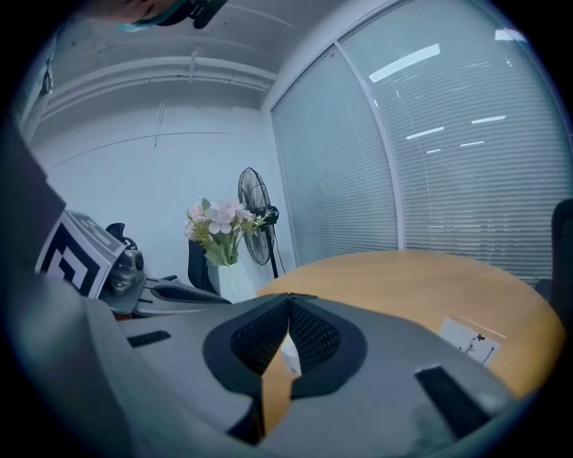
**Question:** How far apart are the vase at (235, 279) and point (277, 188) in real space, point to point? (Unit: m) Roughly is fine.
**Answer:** Close to 1.46m.

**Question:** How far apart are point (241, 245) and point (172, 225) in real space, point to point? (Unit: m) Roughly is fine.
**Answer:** Close to 0.76m.

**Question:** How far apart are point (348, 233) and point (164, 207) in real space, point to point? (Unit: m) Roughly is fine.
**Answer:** Close to 1.72m.

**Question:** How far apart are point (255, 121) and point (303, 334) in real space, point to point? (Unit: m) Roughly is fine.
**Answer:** Close to 2.21m.

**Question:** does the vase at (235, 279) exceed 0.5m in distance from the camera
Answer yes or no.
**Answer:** No.

